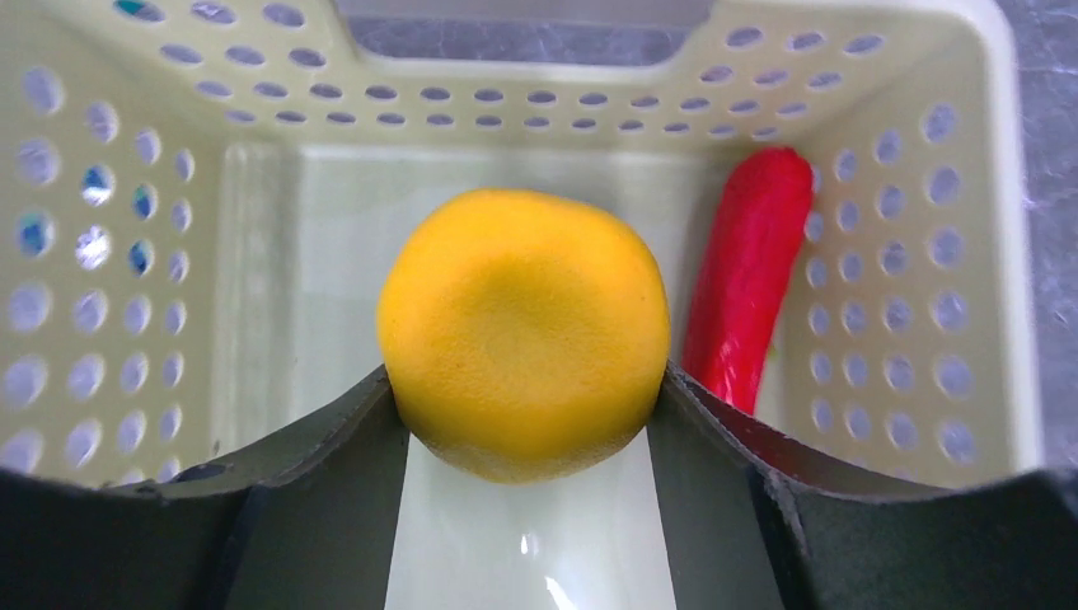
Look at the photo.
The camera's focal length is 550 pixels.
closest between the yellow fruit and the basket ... The yellow fruit
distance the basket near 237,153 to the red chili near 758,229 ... 16 centimeters
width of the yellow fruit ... 6 centimeters
